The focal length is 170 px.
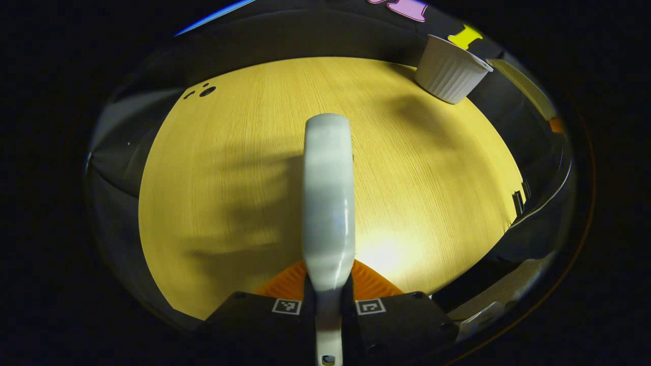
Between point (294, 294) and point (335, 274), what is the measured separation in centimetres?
3.3

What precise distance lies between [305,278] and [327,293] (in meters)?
0.022

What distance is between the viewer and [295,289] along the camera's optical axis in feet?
0.295

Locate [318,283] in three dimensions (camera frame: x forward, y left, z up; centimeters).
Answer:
(9.7, 0.5, -7.9)

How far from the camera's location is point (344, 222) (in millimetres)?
104

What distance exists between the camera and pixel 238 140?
0.213 meters

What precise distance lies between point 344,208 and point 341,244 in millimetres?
28

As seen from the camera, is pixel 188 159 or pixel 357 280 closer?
pixel 357 280

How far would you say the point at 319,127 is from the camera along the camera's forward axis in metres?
0.124

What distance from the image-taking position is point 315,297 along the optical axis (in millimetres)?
95

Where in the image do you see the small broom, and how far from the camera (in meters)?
(328, 198), 0.108 meters

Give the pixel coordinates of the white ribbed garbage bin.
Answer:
(450, 73)

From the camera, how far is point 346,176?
0.115m

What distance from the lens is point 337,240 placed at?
10.0 cm

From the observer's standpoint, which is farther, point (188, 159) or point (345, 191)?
point (188, 159)

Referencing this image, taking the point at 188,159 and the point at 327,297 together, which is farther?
the point at 188,159

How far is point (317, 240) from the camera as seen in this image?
102mm

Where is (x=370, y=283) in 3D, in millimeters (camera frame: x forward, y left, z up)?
(96, -33, -81)
